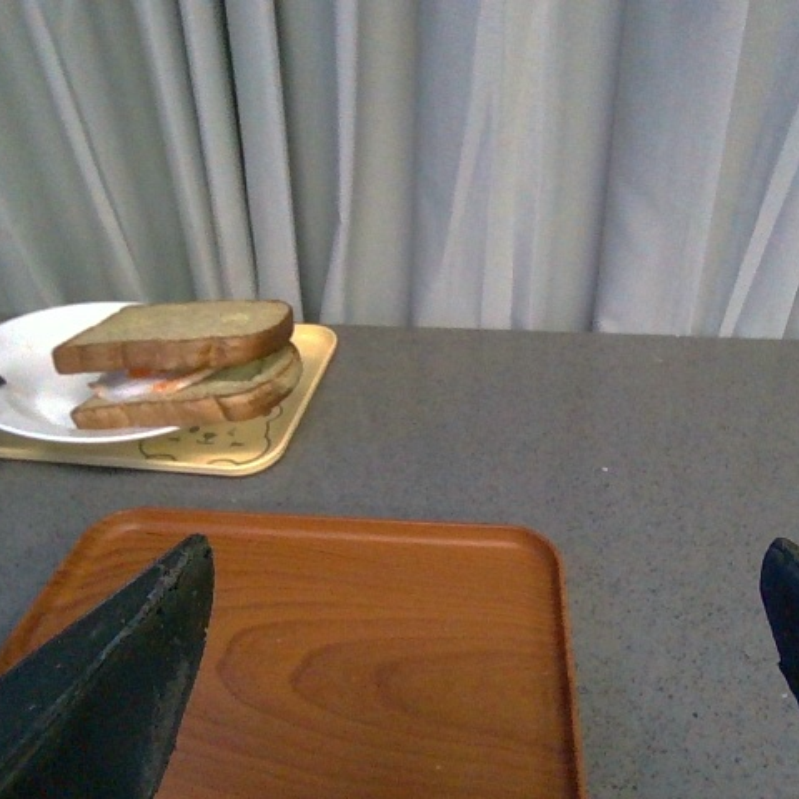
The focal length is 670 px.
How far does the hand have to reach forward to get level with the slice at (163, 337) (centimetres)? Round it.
34 cm.
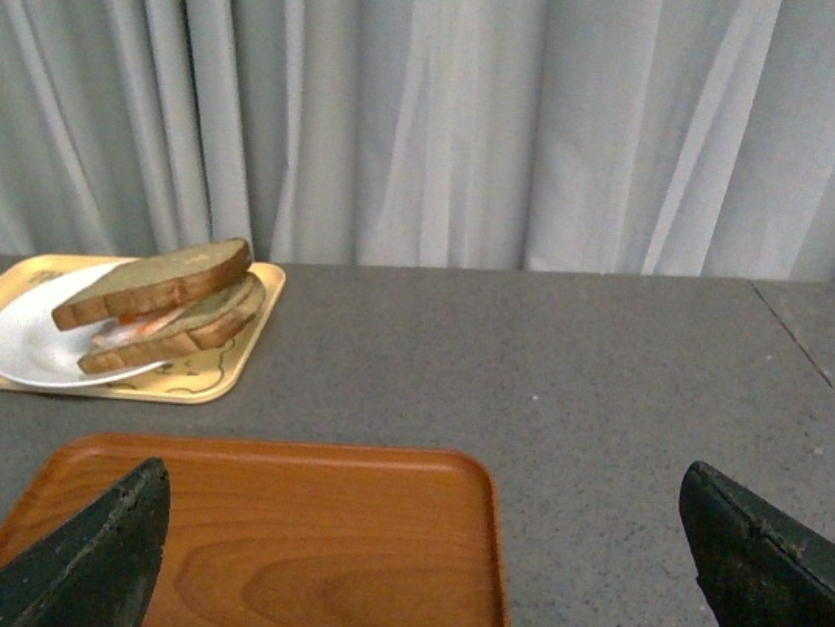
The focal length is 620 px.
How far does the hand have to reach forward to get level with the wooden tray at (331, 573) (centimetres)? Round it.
17 cm.
